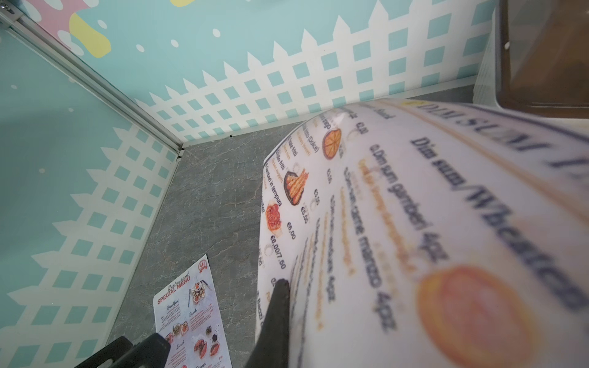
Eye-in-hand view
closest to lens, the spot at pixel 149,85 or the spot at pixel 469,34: The spot at pixel 469,34.
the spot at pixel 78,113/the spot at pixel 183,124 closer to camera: The spot at pixel 78,113.
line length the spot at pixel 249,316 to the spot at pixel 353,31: 0.489m.
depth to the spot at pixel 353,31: 0.365m.
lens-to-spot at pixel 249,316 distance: 0.337m.
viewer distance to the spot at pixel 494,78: 0.215m.
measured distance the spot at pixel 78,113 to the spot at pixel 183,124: 0.224m.
